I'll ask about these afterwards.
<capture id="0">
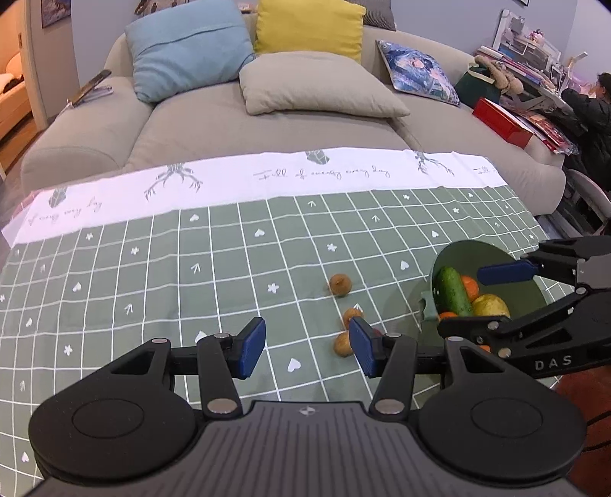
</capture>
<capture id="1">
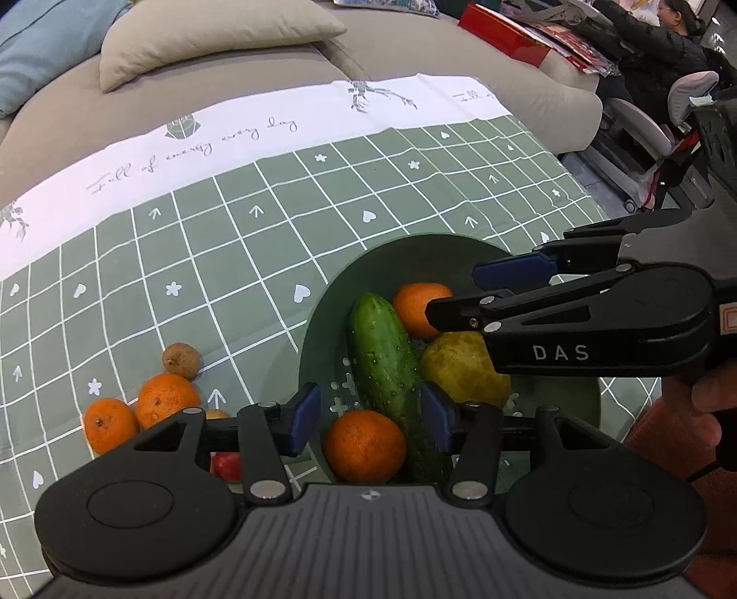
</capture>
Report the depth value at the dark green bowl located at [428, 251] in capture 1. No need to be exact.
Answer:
9 in.
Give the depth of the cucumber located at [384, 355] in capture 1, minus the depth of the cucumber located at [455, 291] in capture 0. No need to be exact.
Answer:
-4 in.
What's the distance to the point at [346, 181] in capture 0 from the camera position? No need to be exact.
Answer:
21 in.
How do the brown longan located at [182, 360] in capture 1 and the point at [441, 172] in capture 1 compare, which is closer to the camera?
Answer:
The brown longan located at [182, 360] in capture 1.
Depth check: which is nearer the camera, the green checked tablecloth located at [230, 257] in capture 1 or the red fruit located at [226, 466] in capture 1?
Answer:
The red fruit.
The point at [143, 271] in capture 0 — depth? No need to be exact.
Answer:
14 in.
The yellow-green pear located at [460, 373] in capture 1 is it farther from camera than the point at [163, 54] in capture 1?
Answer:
Nope.
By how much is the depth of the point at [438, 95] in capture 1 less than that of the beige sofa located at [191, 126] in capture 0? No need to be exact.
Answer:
5 in.
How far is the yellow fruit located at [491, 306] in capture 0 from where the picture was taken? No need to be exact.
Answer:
12 in.
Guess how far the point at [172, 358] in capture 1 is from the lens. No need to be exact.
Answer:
8 in.
